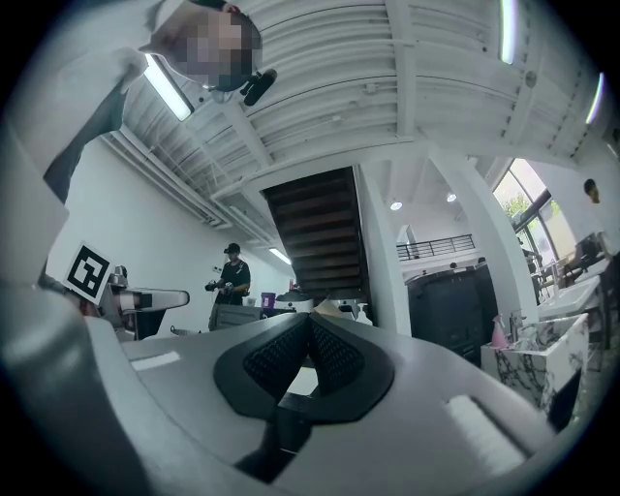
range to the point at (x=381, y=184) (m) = 4.629
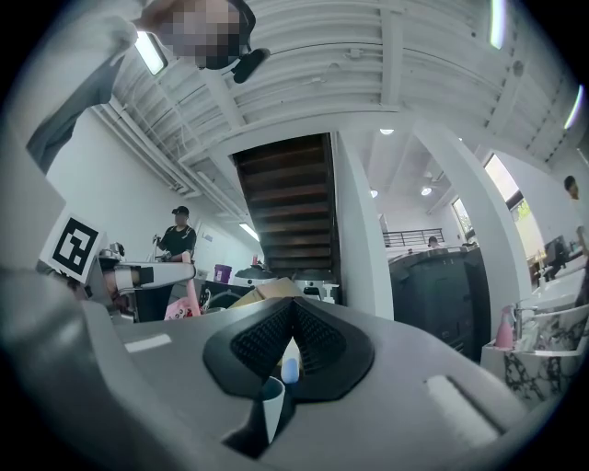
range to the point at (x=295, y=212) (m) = 1.943
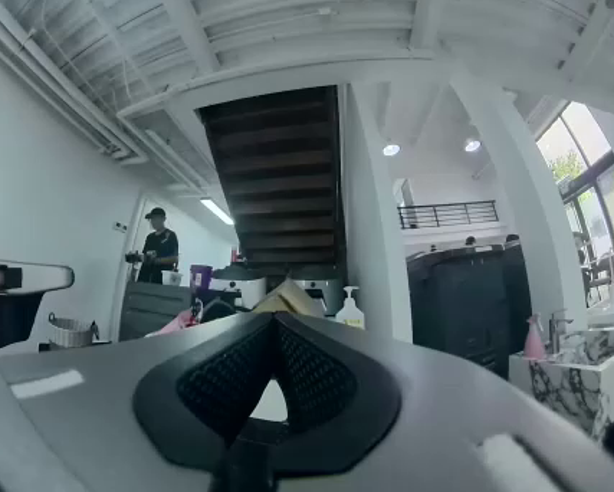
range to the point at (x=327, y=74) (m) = 1.262
